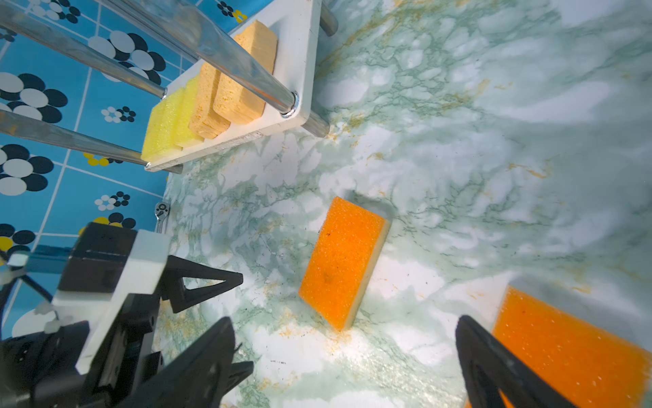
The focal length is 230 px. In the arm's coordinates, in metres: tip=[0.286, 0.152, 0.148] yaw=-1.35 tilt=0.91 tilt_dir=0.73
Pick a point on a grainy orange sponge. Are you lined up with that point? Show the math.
Grainy orange sponge: pixel (354, 230)
Going straight down, the gripper lands at: (423, 297)
Gap right in the picture ≈ -0.058 m
Gap up in the picture ≈ 0.059 m
Picture right, in the arm's axes = (cos(yaw), sin(yaw)) = (cos(-1.35), sin(-1.35)) = (0.219, -0.976)
Picture up, in the arm's axes = (-sin(yaw), cos(yaw)) = (0.976, 0.219)
Move = gap right × picture right + gap up × picture up = -0.058 × (0.219, -0.976) + 0.059 × (0.976, 0.219) = (0.045, 0.070) m
New position = tip + move = (0.286, 0.152) + (0.045, 0.070) = (0.331, 0.222) m
Length of the move = √(0.045² + 0.070²) = 0.083 m
Lined up (within 0.02 m)? 0.083 ≥ 0.02, so no
